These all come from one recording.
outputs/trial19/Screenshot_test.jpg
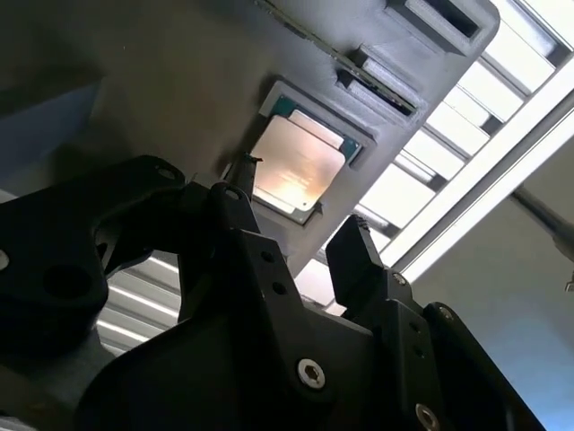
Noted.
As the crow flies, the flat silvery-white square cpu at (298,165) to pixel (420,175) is 7.6 cm.
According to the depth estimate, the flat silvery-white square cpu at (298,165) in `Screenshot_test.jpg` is 17.5 cm from the camera.
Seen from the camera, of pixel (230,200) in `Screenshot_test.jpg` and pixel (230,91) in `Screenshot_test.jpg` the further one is pixel (230,91) in `Screenshot_test.jpg`.
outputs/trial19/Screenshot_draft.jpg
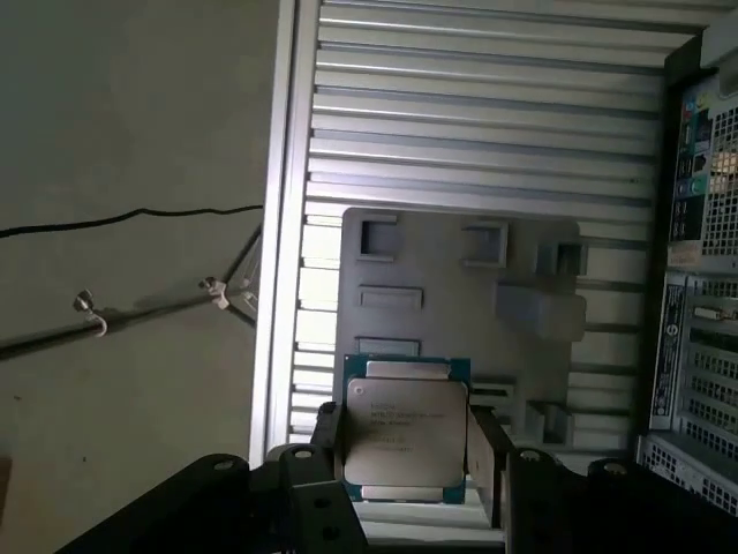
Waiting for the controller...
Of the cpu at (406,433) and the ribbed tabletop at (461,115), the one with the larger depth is the ribbed tabletop.
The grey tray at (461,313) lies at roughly 42.0 cm from the camera.
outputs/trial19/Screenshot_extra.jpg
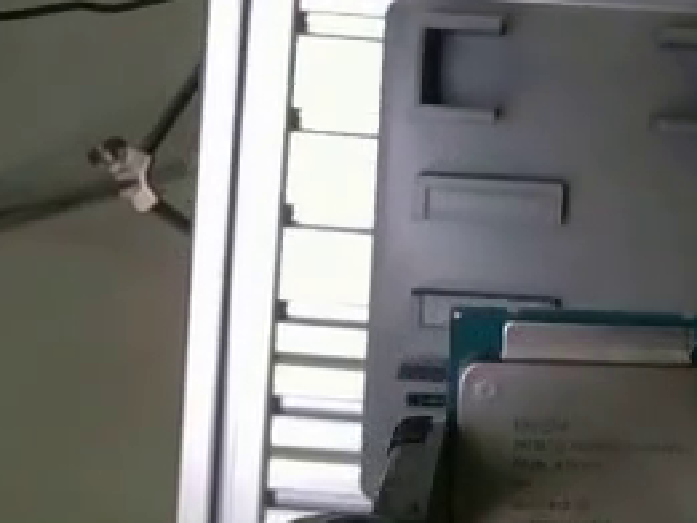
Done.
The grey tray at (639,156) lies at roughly 41.0 cm from the camera.
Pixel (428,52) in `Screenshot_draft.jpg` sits 41.5 cm from the camera.
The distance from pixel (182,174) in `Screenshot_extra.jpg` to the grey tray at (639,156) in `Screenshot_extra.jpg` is 75.5 cm.
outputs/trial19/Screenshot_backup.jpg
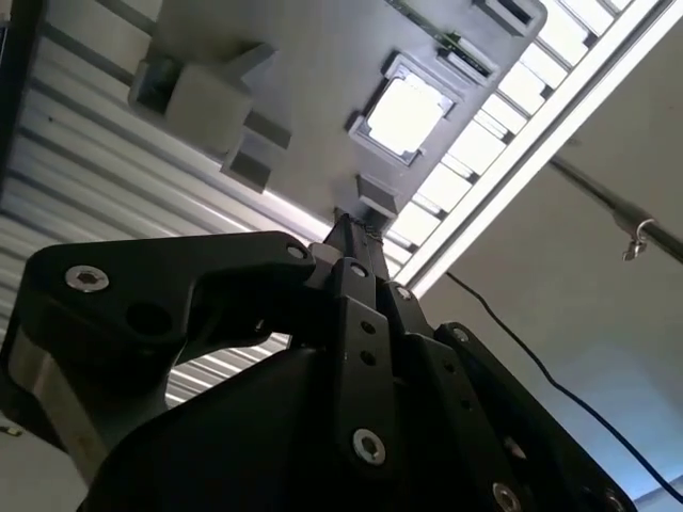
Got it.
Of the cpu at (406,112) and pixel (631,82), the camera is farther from pixel (631,82).
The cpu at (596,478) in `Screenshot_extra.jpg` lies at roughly 16.0 cm from the camera.
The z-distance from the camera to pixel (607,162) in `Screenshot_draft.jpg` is 41.8 cm.
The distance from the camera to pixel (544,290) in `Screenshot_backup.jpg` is 142.6 cm.
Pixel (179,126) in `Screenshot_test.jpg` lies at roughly 17.9 cm from the camera.
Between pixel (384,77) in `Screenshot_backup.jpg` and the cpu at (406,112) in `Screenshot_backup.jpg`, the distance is 2.9 cm.
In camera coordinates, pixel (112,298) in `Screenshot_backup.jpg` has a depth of 7.0 cm.
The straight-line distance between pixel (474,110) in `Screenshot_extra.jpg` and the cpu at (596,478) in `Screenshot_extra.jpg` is 23.7 cm.
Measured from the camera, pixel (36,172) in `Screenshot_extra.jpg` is 133.1 cm away.
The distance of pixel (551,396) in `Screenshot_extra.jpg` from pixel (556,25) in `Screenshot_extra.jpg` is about 27.8 cm.
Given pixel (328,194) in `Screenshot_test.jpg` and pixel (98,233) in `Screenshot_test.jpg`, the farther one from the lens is pixel (328,194) in `Screenshot_test.jpg`.
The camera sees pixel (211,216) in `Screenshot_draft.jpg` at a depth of 124.5 cm.
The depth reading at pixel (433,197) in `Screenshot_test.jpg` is 21.0 cm.
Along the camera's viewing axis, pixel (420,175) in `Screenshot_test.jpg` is 20.2 cm out.
